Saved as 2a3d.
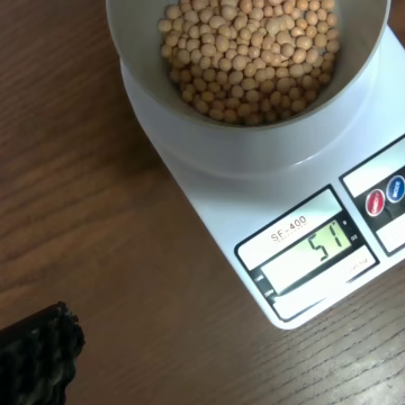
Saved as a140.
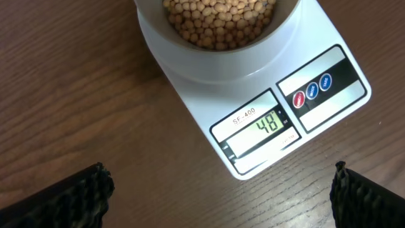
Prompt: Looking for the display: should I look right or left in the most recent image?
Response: right

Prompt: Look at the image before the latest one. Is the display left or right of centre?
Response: right

